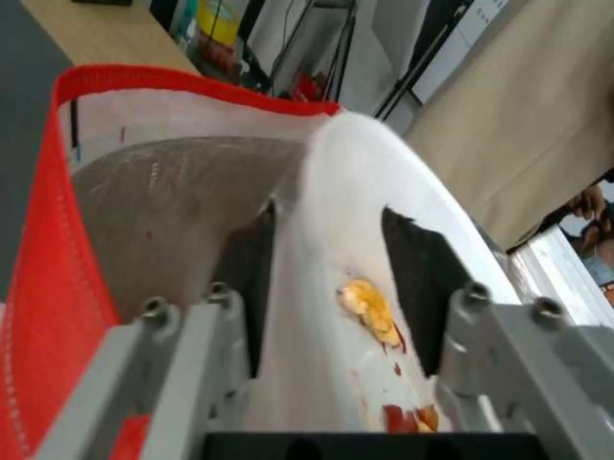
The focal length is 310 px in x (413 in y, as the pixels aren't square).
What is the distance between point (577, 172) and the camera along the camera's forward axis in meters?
0.572

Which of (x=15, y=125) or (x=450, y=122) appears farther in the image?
(x=450, y=122)

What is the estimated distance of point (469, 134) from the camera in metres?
0.683

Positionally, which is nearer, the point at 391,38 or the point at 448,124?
the point at 448,124

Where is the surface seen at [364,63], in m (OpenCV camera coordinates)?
(0.476, -1.047, 2.612)

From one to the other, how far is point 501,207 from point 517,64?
0.730ft

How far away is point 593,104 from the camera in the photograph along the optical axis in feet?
1.760

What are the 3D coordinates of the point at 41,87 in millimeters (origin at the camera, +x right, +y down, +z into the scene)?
(-366, -146, 423)

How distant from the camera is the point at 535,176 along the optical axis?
24.31 inches

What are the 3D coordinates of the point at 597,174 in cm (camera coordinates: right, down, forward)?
(51.9, -7.3, 55.1)

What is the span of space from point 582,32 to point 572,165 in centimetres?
17.3

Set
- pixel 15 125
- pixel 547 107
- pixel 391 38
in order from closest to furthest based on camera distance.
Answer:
pixel 15 125 < pixel 547 107 < pixel 391 38

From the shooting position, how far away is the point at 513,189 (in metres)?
0.652

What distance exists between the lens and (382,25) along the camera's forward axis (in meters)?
1.620

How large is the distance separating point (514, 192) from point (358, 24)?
2.223 meters

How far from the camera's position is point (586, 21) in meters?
0.541

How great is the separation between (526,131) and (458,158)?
13.1cm

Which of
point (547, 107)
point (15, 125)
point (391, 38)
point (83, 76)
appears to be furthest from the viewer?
point (391, 38)

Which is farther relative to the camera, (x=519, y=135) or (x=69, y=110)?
(x=519, y=135)

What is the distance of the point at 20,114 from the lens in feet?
1.277

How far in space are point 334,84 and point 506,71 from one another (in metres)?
1.966

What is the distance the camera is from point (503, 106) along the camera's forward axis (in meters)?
0.640
